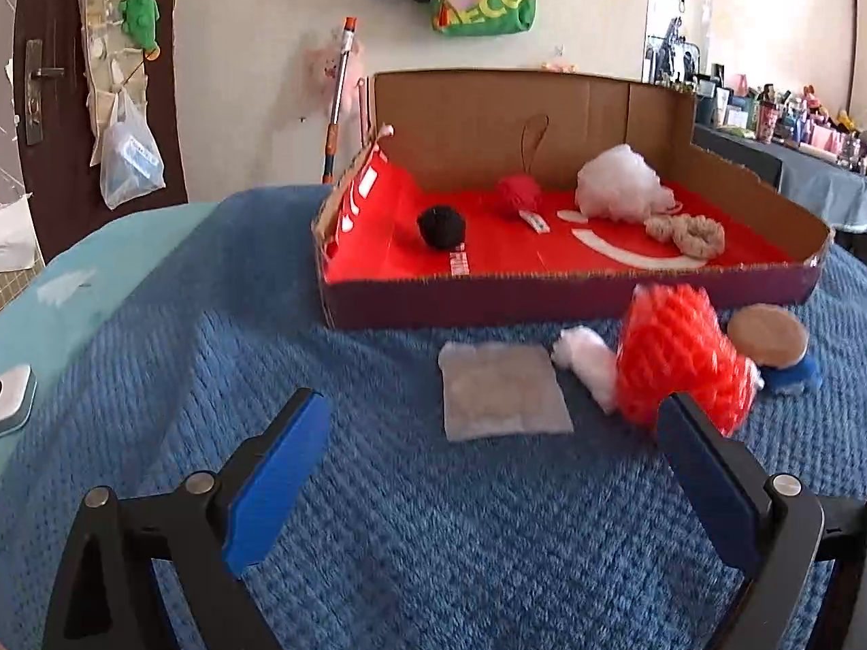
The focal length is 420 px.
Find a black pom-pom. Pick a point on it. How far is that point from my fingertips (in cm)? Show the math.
Where the fingertips would meet: pixel (489, 387), depth ≈ 13.1 cm
Black pom-pom: pixel (439, 224), depth ≈ 30.4 cm
Ahead = object depth − fingertip depth = 30.4 − 13.1 = 17.3 cm
Right of the fingertips ≈ -3.7 cm
Down from the fingertips ≈ -7.3 cm
Total distance = √(ahead² + right² + down²) = √(17.3² + (-3.7)² + (-7.3)²) = 19.1 cm
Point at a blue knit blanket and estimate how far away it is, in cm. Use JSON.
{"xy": [518, 578], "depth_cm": 11.5}
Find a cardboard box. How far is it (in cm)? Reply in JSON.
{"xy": [469, 130], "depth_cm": 43.2}
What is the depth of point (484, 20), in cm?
109.7
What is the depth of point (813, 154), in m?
1.137
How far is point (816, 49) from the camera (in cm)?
133.4
